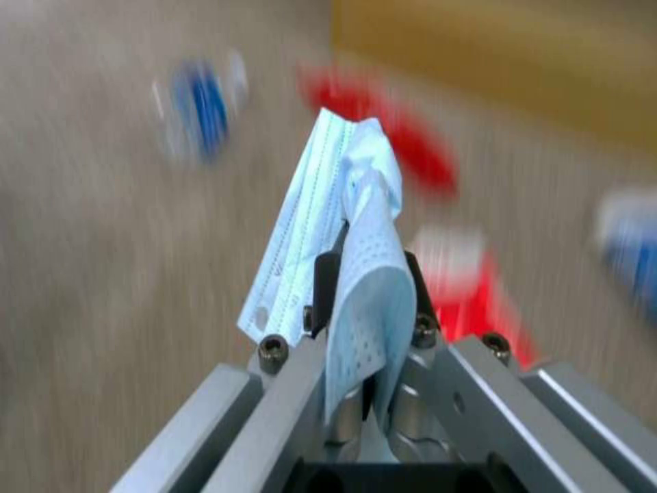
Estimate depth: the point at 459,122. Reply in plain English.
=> The point at 459,122 is at a depth of 524mm.
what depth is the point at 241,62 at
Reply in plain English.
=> The distance between the camera and the point at 241,62 comes out to 623mm.
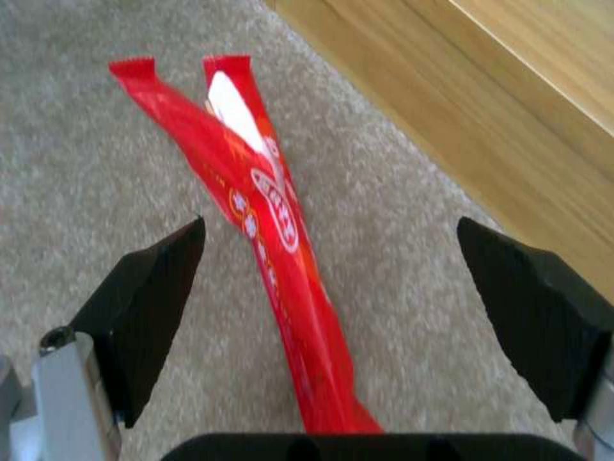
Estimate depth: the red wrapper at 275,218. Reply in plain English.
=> The red wrapper at 275,218 is at a depth of 189mm.
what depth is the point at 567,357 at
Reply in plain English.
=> The distance between the camera and the point at 567,357 comes out to 76mm.
